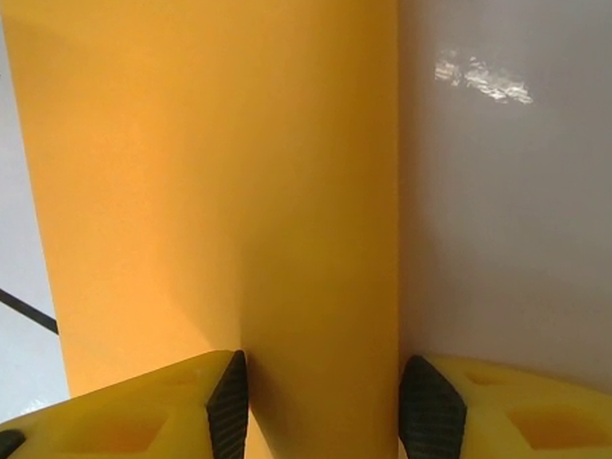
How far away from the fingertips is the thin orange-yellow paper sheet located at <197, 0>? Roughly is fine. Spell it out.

seven centimetres

